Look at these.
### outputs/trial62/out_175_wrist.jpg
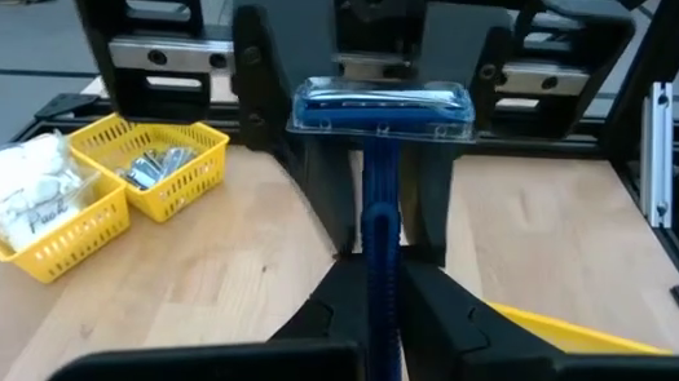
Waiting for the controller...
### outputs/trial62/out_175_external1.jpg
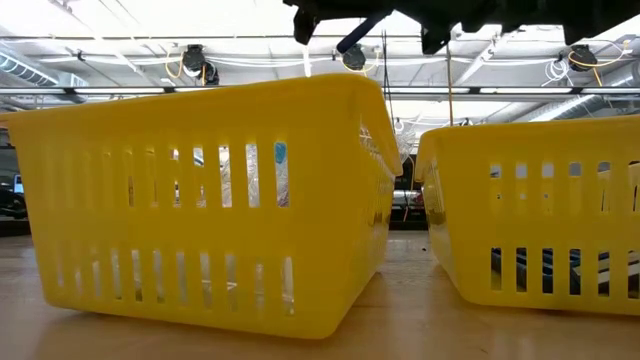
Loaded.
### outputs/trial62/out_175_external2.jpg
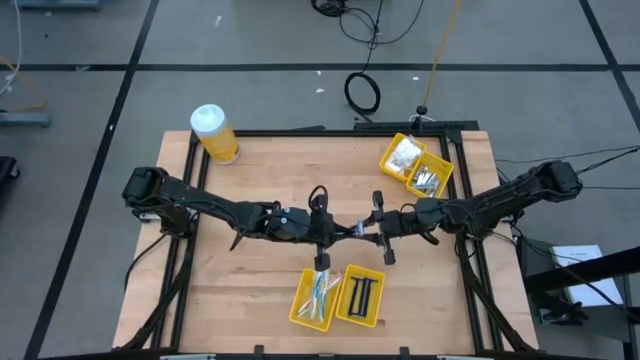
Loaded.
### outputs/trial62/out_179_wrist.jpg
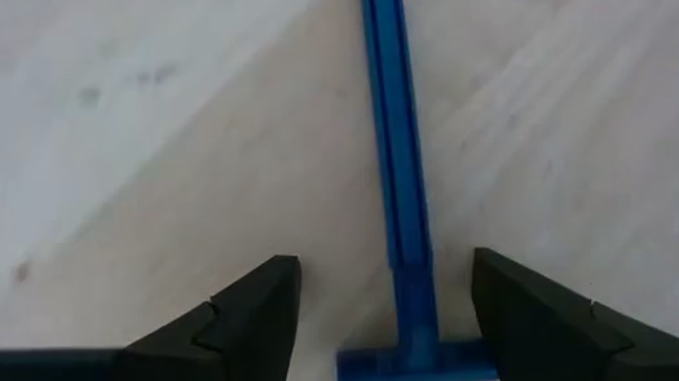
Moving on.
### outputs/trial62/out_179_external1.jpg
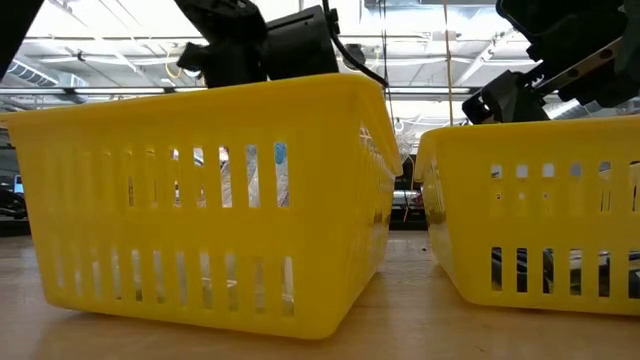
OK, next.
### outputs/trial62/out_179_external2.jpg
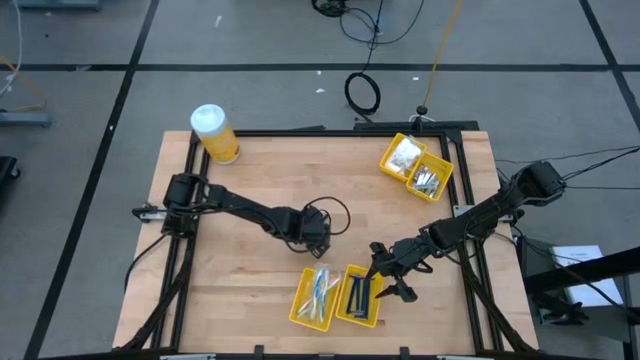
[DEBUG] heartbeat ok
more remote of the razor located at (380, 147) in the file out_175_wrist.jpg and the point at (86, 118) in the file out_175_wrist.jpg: point at (86, 118) in the file out_175_wrist.jpg
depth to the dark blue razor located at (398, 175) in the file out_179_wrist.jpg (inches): 4.0
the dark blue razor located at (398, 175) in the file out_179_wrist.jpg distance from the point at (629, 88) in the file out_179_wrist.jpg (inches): 2.4
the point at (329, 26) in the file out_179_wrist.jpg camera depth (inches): 4.1
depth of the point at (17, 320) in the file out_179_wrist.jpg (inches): 4.3
